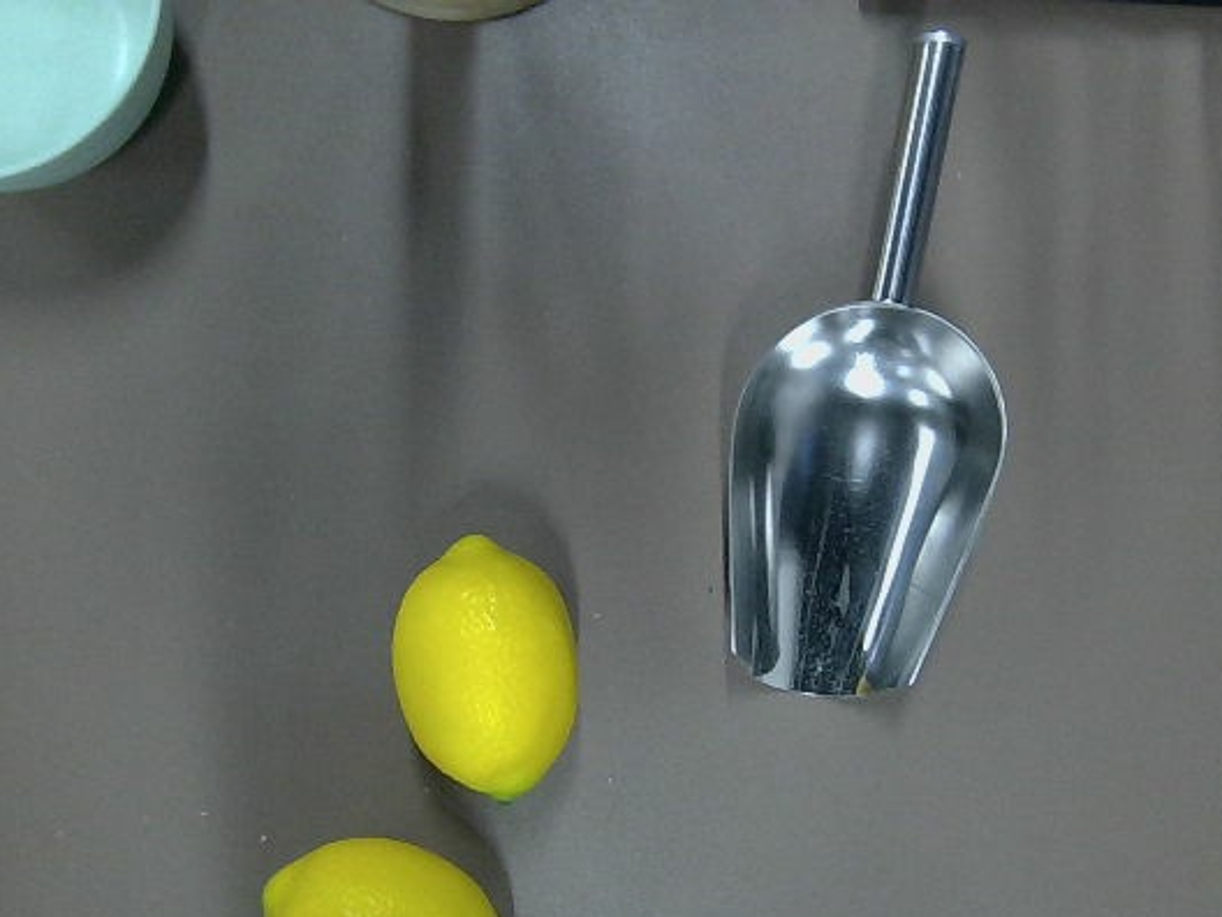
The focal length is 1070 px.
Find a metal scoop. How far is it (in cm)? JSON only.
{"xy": [871, 427], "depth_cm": 38.3}
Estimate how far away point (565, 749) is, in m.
0.41
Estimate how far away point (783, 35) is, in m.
0.42
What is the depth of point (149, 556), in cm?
41.2
